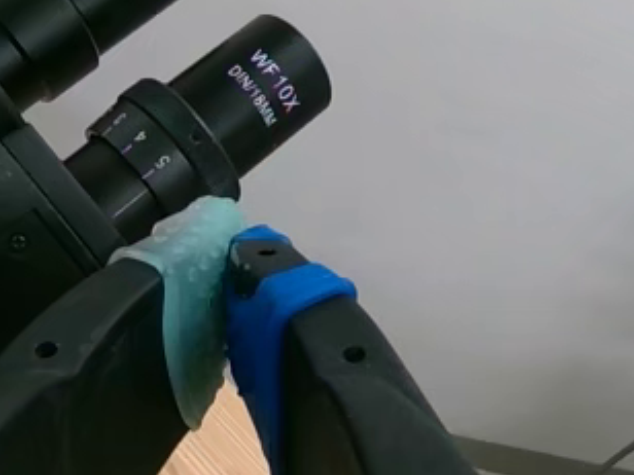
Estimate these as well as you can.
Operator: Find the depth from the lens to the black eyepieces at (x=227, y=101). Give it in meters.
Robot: 0.18
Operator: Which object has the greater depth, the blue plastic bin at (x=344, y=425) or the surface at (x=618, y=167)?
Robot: Not in view
